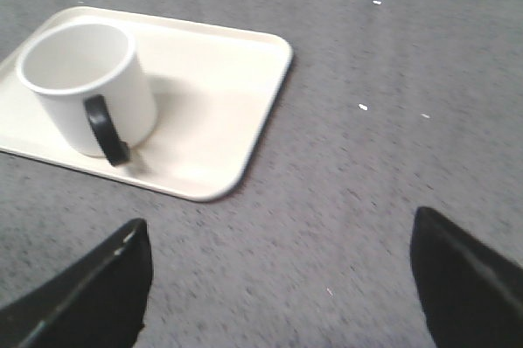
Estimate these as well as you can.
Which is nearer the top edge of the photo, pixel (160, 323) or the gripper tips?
the gripper tips

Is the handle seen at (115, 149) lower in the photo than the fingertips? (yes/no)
no

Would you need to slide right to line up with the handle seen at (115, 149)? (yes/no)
no

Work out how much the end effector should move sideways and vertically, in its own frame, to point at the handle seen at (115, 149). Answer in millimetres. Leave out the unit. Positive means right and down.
-130, 64

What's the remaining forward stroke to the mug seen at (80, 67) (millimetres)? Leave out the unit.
304

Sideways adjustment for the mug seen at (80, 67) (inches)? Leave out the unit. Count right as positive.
-7.3

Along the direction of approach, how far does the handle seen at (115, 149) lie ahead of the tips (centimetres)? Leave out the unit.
21.7

